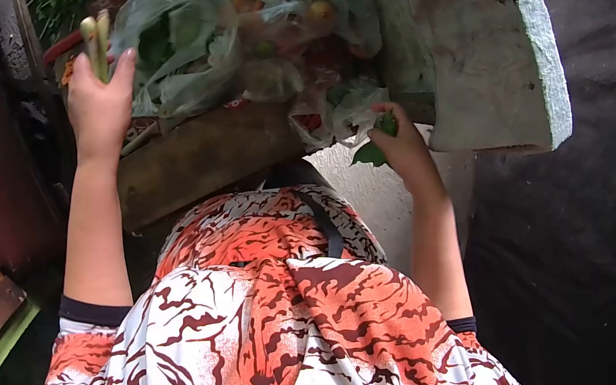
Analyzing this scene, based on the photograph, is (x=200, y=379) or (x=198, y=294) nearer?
(x=200, y=379)

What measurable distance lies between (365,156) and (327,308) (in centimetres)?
30.7

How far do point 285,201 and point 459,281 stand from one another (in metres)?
0.27

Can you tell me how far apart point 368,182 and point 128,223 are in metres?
1.11

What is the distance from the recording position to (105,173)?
259 millimetres

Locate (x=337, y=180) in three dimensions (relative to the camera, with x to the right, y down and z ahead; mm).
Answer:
(135, -55, 1425)

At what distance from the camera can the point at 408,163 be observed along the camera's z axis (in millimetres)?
414

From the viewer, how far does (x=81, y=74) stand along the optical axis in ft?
0.79

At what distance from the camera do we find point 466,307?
37.5 cm

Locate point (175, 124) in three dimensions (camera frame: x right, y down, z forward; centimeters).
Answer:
(-26.3, -14.3, 57.3)

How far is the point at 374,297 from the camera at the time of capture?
0.699ft

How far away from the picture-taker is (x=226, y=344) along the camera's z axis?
6.91 inches

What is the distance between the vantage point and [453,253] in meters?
0.39

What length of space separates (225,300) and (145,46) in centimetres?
51.3

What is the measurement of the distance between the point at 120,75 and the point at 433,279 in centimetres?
45.0

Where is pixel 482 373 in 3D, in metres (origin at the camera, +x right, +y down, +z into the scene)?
(0.138, 0.129, 0.175)

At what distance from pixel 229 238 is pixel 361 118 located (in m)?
0.30

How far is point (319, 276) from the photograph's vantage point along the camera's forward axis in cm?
22.9

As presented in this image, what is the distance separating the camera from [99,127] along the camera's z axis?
0.25 metres
